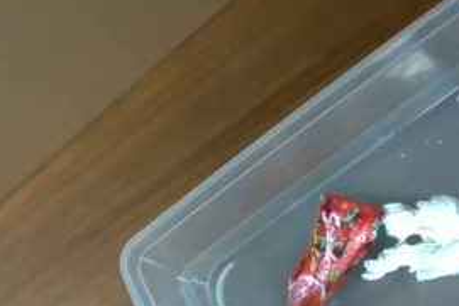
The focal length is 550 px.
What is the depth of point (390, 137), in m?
0.430
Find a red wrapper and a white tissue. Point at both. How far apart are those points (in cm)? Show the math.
Red wrapper: pixel (349, 218), depth ≈ 40.2 cm
White tissue: pixel (454, 227), depth ≈ 36.6 cm
Gap across the image ≈ 6.3 cm
Depth gap = 40.2 - 36.6 = 3.6 cm
Straight-line distance = √(gap across the image² + depth gap²) = √(6.3² + 3.6²) = 7.3 cm
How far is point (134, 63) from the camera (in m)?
0.519
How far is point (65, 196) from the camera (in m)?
0.534
